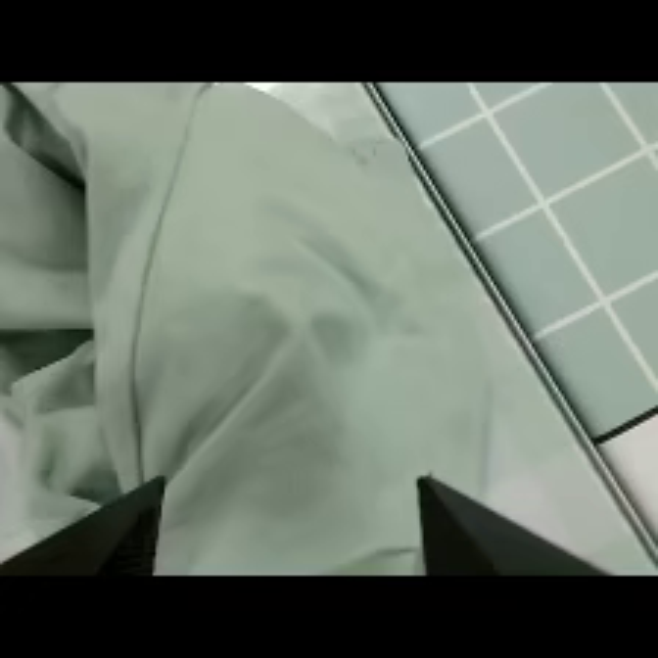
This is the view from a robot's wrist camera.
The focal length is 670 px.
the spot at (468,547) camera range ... 15.7 cm
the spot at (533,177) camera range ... 31.6 cm
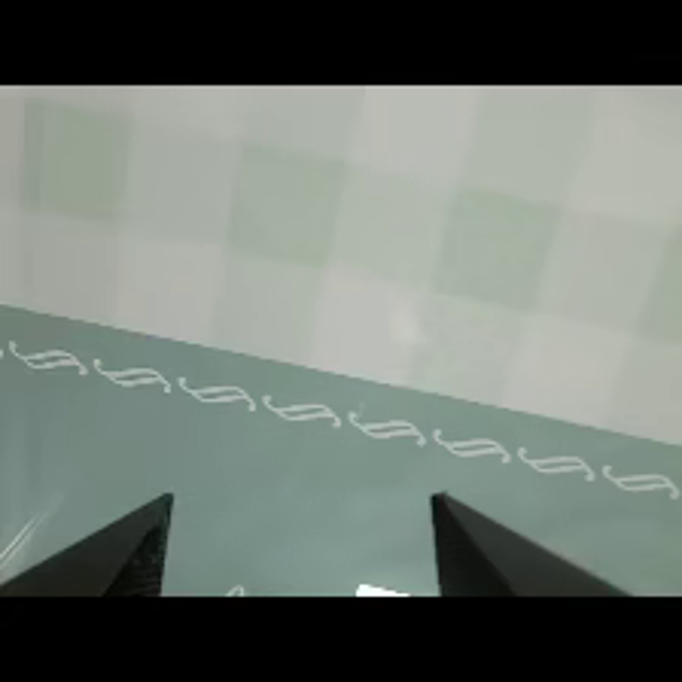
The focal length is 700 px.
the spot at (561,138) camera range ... 24.9 cm
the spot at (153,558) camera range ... 17.6 cm
